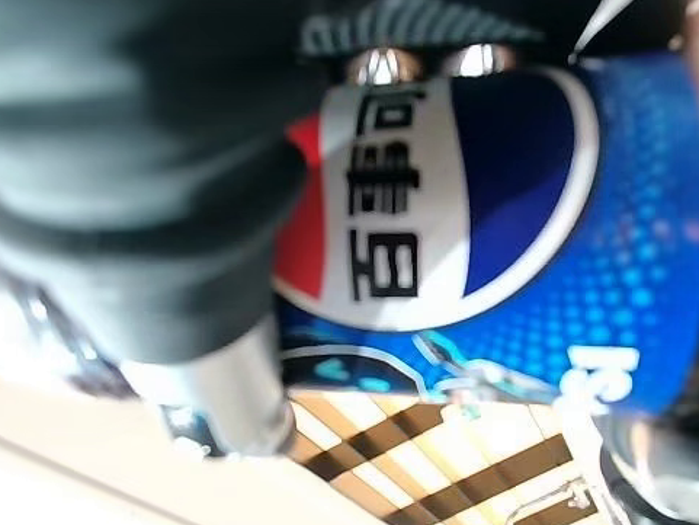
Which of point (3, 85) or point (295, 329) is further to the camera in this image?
point (295, 329)

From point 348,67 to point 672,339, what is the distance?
74 mm

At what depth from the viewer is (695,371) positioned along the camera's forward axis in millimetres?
72

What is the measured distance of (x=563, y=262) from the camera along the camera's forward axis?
0.07m

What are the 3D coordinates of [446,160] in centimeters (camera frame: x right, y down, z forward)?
(1.6, -1.6, 7.7)

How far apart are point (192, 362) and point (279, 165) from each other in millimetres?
32

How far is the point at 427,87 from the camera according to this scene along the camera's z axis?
0.280 ft

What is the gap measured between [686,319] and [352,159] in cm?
5.9

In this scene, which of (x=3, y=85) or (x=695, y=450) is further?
(x=695, y=450)

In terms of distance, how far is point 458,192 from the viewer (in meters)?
0.08

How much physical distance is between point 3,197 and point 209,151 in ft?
0.08

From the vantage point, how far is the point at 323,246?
8.0cm

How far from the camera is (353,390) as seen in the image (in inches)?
3.39

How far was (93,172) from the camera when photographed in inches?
2.04

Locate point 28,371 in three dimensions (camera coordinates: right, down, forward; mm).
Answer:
(-64, 22, 90)

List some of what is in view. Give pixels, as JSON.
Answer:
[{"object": "cola bottle", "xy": [493, 230]}]

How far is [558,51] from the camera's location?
0.295 feet

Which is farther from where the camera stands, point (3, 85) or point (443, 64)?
point (443, 64)
